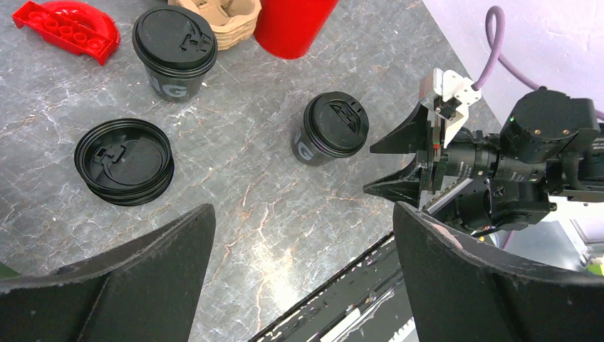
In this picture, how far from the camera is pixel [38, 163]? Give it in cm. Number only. 34.0
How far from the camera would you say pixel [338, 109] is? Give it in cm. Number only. 39.9
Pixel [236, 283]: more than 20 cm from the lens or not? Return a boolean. true
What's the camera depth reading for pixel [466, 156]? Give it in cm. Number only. 36.1
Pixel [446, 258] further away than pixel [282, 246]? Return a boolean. false
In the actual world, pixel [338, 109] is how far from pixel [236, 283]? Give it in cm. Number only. 25.7
